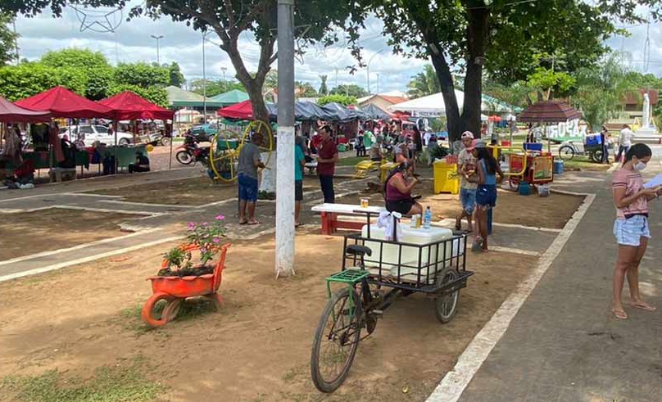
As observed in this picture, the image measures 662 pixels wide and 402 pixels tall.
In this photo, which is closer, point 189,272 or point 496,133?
point 189,272

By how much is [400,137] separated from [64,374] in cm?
2314

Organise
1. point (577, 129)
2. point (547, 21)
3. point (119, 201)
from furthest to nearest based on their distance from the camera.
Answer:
point (577, 129) → point (547, 21) → point (119, 201)

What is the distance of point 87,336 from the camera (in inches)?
210

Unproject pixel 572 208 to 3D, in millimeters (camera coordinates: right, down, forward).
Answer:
(5177, 155, 12691)

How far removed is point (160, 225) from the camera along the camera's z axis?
1065 centimetres

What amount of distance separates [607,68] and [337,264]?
133 feet

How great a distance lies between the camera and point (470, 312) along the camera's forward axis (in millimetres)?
5926

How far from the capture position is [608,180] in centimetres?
1791

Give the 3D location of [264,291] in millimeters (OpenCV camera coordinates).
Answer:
(-722, 981, 6500)

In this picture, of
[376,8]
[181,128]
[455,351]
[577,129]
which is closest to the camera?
[455,351]

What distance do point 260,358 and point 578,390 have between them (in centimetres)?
238

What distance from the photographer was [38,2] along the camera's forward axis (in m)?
13.0

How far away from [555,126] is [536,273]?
39552mm

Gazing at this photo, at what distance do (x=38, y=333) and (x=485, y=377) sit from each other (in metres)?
3.91

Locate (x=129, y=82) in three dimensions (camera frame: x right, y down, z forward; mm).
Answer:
(-18839, -11148, 55630)

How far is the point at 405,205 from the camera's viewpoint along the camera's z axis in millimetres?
7358

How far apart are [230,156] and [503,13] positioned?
29.6 ft

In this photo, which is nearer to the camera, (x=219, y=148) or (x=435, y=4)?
(x=435, y=4)

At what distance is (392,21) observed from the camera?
1742 cm

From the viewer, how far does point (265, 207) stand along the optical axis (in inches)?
487

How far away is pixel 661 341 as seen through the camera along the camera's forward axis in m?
5.08

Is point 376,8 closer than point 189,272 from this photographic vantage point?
No
